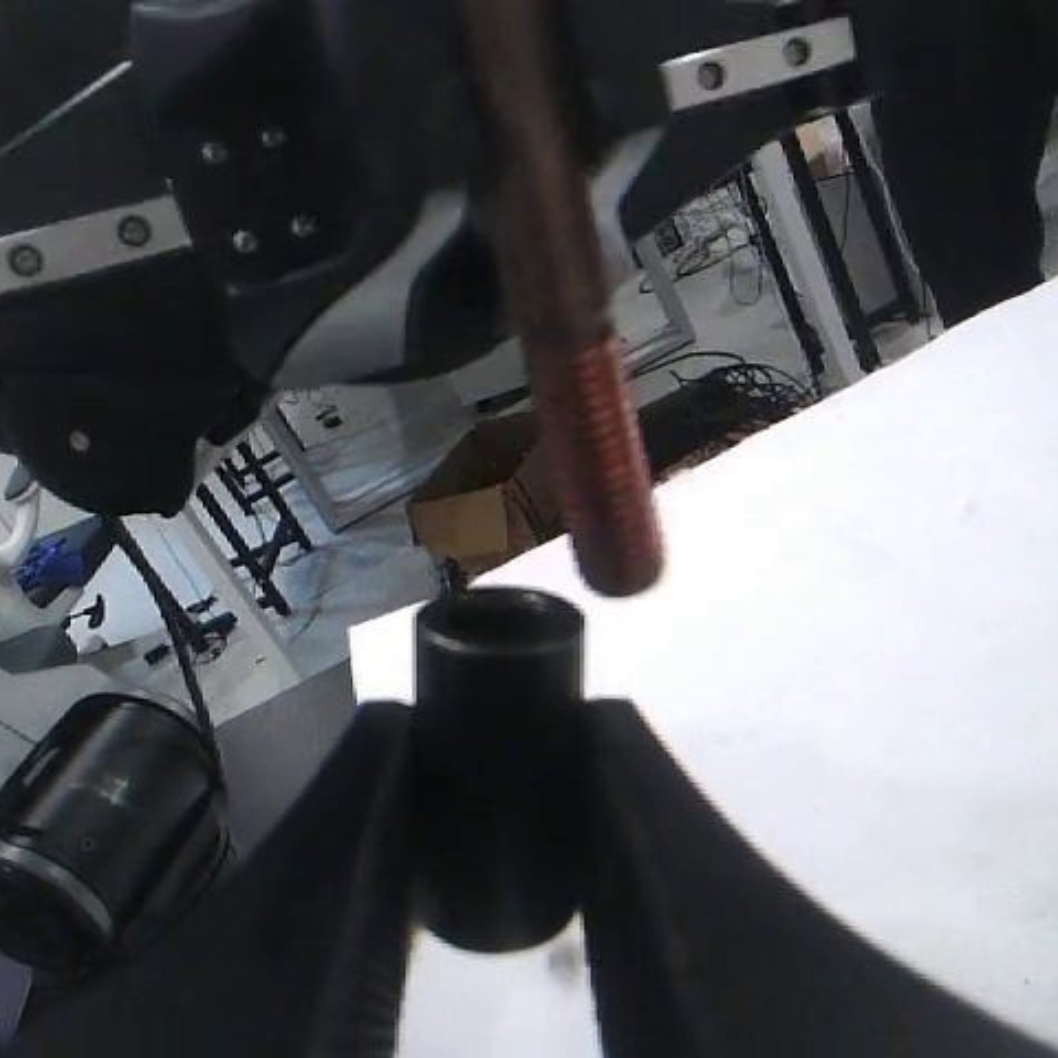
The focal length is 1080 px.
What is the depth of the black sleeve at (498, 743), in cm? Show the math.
Physical span: about 3.6 cm
Endpoints: (498, 587), (498, 953)
Span in pixels = 953 - 587 = 366 px
Distance from the camera = focal length * physical span / span in pixels = 1080 * 3.6 / 366 = 10.6 cm
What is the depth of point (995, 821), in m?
0.401
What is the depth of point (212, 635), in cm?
273.7
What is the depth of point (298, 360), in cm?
14.5
